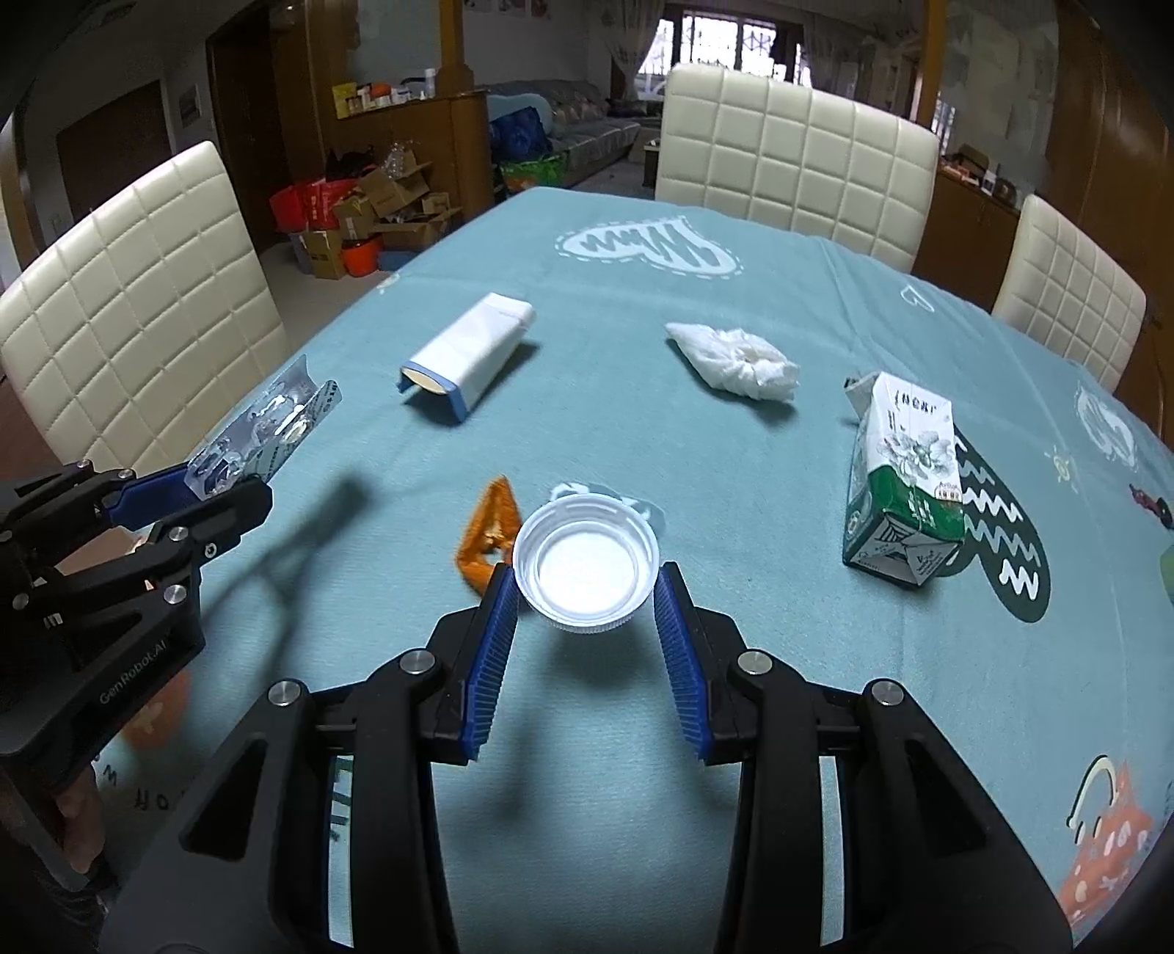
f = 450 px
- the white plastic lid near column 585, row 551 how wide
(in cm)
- 4.0 cm
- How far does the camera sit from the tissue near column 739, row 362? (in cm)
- 22.6 cm
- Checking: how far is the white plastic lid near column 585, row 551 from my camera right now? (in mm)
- 131 mm
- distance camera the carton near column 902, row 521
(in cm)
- 14.4 cm
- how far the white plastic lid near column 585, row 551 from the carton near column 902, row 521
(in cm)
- 12.4 cm
